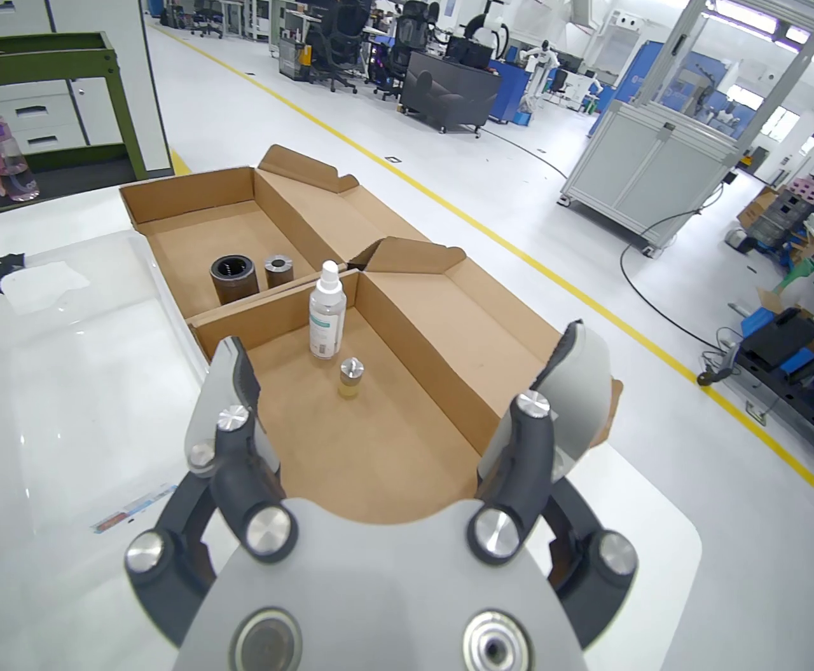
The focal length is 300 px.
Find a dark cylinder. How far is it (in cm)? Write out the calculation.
Pixel: (234, 278)
Endpoints: (214, 284), (255, 270)
Size in pixels = sqrt((255 - 214)^2 + (284 - 270)^2) = 43 px
Real size ≈ 5.0 cm
Distance from the camera = focal length * real size / size in pixels = 300 * 5.0 / 43 = 34.9 cm
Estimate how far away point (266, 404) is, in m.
0.34
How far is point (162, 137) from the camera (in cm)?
156.5
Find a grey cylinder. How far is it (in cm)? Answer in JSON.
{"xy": [279, 271], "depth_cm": 41.4}
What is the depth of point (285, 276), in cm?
42.4
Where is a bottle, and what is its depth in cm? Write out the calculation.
Pixel: (327, 316)
Endpoints: (309, 310), (345, 310)
Size in pixels = 345 - 309 = 36 px
Real size ≈ 4.0 cm
Distance from the camera = focal length * real size / size in pixels = 300 * 4.0 / 36 = 33.3 cm
